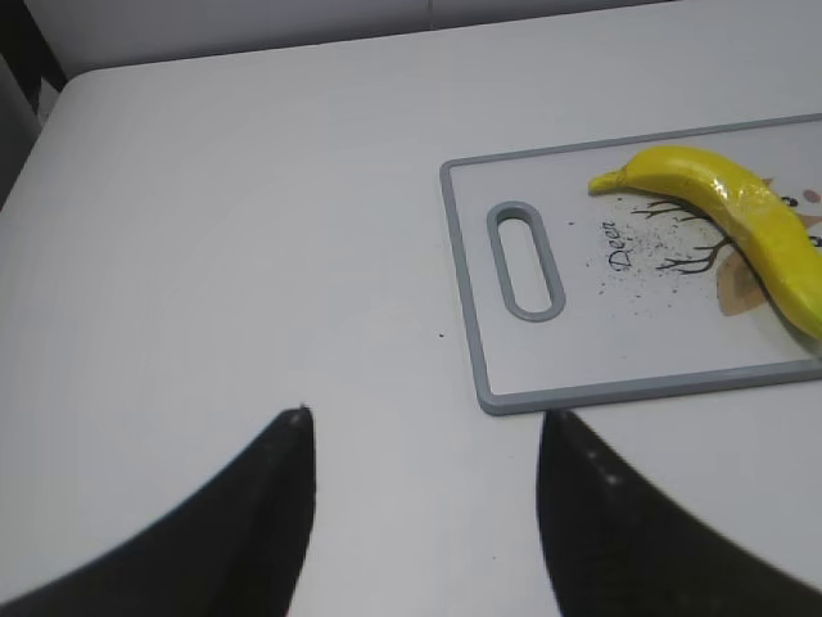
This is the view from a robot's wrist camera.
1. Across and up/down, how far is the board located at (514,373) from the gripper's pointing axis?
5.7 centimeters right; 10.8 centimeters down
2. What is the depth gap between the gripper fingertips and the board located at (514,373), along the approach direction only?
23.9 centimeters
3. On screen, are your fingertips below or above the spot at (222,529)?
above
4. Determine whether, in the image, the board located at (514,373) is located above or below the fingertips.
above
